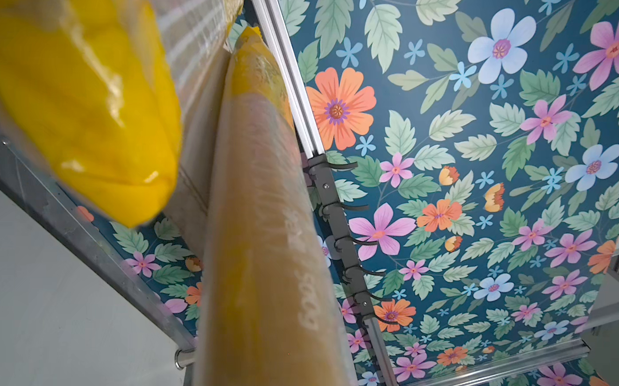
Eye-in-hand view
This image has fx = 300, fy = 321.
**Between the surface at (16, 270) and the surface at (347, 7), which is nearer the lens?**
The surface at (16, 270) is closest.

**What is the depth separation between the surface at (46, 342) and the surface at (541, 285), the farther of the two? [centimeters] Roughly is fine.**
Depth difference is 42 cm.

**I'd like the distance from the camera to the surface at (170, 347). [centimeters] Roughly is fine.**
47 cm.

**how far away is the surface at (560, 183) from the camera in this shot
[centimeters] Roughly is fine.**
Roughly 56 cm from the viewpoint.

**Estimate the camera's range to the surface at (444, 356). [centimeters] Roughly is fine.**
I'd estimate 84 cm.

**how far between the surface at (347, 7) and the surface at (541, 285)
[centimeters] Roughly is fine.**
72 cm or so.

